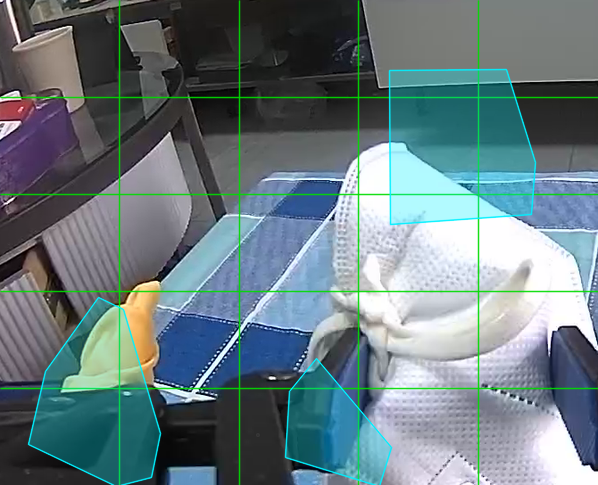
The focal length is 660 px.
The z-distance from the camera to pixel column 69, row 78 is 83.8 cm.
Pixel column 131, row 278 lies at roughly 81.4 cm from the camera.
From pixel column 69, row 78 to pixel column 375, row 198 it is 78.9 cm.
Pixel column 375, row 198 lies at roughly 15.1 cm from the camera.
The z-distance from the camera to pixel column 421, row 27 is 127.5 cm.
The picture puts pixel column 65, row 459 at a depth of 8.3 cm.
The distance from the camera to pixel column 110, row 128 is 75.9 cm.
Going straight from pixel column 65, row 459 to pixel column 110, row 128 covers 72.0 cm.
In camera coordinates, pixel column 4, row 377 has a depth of 65.3 cm.
